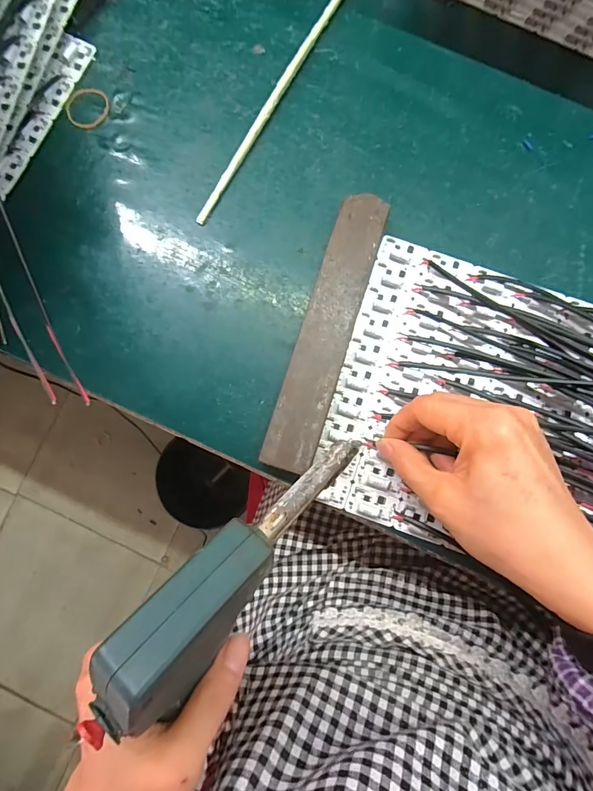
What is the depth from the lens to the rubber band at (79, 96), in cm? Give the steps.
Opposite edges: (64, 109), (110, 109)
Actual size parallel to the image plane: about 3.7 cm
Size in the image = 110 - 64 = 46 px
Focal length: about 400 px
Depth = focal length * actual size / size in the image = 400 * 3.7 / 46 = 32.2 cm
